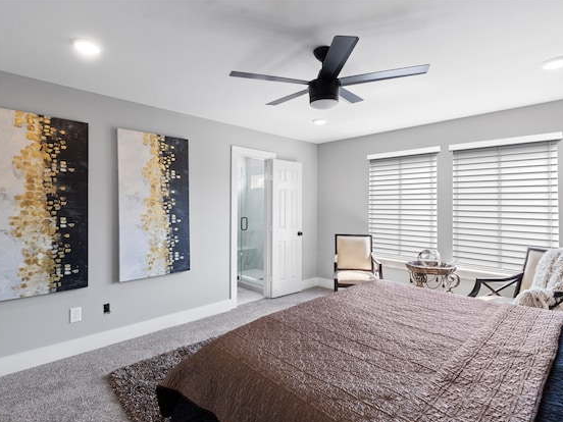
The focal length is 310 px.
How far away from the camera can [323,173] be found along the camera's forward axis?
17.8 ft

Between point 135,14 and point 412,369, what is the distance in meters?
2.33

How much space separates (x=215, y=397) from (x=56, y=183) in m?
2.38

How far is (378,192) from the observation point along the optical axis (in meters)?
4.73

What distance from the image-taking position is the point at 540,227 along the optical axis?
3.48 m

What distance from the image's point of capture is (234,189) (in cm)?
415

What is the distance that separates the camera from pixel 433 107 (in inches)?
139

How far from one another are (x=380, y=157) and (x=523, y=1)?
2911 mm

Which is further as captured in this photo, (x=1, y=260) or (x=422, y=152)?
(x=422, y=152)

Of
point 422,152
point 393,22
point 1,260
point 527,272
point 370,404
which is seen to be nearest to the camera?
point 370,404

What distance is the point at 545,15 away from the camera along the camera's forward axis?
1909 mm

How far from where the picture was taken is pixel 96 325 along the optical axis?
9.58 ft

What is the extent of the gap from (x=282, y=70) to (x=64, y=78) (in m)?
1.88

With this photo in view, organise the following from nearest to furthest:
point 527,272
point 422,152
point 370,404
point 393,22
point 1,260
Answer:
point 370,404, point 393,22, point 1,260, point 527,272, point 422,152

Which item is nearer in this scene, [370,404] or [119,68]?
[370,404]

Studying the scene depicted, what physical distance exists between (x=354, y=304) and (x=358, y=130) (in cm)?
305

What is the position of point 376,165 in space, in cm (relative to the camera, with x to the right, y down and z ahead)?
(143, -68, 474)

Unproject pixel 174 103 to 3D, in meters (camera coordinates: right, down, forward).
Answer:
(-1.14, -1.15, 3.25)

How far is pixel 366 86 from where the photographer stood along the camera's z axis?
2.86m

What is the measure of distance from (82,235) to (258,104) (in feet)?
7.18

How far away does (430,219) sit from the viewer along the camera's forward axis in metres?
4.22

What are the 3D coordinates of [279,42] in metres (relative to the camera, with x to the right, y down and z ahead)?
(-0.01, -1.14, 2.10)

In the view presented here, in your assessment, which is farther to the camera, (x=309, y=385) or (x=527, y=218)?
(x=527, y=218)
